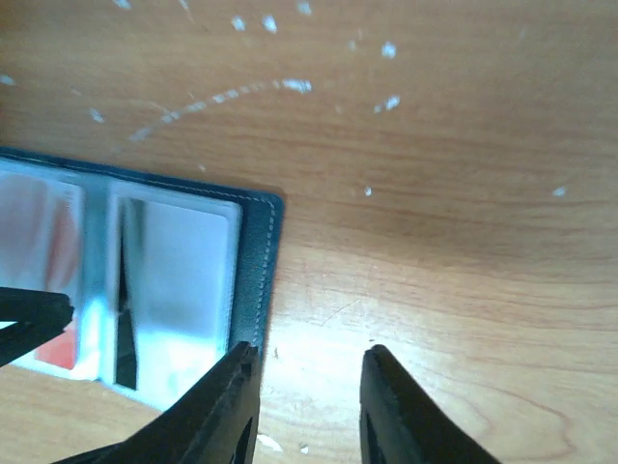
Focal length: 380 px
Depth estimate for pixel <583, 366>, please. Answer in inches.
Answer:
5.3 in
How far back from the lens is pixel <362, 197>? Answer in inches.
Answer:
5.6 in
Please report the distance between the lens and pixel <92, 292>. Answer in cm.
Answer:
16.2 cm
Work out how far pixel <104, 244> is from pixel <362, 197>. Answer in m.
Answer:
0.109 m
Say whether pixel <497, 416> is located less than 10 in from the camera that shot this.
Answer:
Yes
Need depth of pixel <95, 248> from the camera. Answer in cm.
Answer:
16.0 cm
